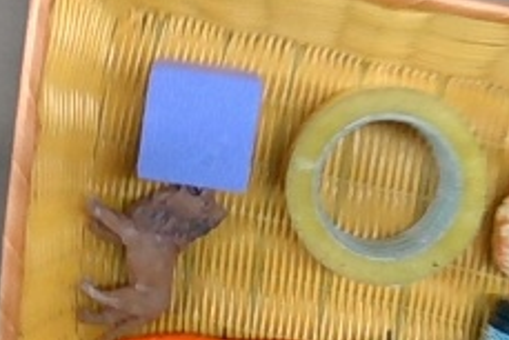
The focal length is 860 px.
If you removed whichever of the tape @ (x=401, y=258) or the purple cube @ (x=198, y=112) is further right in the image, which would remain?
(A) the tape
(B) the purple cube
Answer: B
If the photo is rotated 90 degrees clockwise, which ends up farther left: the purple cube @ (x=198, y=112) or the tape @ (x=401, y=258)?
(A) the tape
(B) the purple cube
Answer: A
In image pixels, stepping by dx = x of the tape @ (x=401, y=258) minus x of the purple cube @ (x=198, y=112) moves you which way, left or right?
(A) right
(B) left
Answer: A
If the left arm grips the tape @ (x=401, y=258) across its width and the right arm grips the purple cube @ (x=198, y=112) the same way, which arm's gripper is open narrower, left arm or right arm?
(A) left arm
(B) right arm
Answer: B
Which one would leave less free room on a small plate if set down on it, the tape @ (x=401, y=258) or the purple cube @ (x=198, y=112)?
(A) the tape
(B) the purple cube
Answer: A
